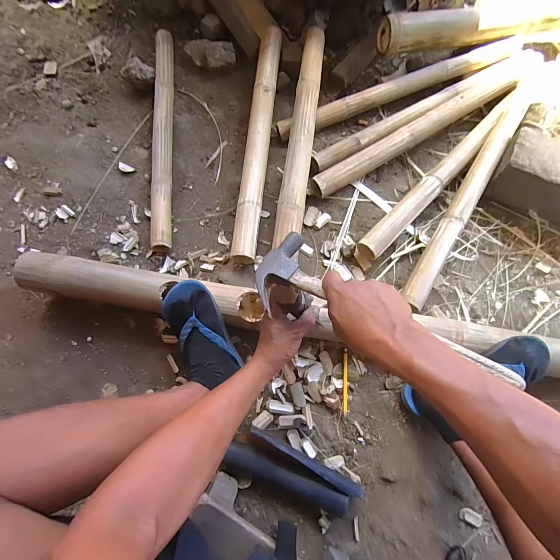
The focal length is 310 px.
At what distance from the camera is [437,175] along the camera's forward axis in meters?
0.699

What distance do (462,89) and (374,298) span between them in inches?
29.61

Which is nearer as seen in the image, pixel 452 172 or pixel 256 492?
pixel 256 492

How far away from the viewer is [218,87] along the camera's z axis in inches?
35.35

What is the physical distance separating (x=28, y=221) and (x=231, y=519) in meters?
0.781

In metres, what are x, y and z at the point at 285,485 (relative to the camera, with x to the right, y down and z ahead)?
(0.010, 0.371, 0.557)

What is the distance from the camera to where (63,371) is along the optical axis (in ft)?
2.042

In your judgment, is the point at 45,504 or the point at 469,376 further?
the point at 45,504

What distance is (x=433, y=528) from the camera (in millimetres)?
580

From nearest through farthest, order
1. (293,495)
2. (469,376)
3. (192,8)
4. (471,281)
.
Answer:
(469,376) < (293,495) < (471,281) < (192,8)

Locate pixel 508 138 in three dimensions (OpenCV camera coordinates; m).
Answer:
(0.516, -0.320, 0.698)

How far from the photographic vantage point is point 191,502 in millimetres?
300

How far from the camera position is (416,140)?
733 mm

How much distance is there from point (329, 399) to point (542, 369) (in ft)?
1.260

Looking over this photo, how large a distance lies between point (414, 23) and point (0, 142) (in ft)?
3.647

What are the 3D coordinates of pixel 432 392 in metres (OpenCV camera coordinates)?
(0.131, 0.096, 0.264)

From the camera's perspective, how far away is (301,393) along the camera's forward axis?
60.3 cm

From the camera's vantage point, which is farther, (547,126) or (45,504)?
(547,126)

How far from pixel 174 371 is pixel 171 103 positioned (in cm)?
67.6

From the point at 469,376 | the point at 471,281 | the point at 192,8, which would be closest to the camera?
the point at 469,376

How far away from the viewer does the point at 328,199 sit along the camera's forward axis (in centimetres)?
74.0

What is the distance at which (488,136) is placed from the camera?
71.9cm

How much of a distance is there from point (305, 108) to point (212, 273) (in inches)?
17.28
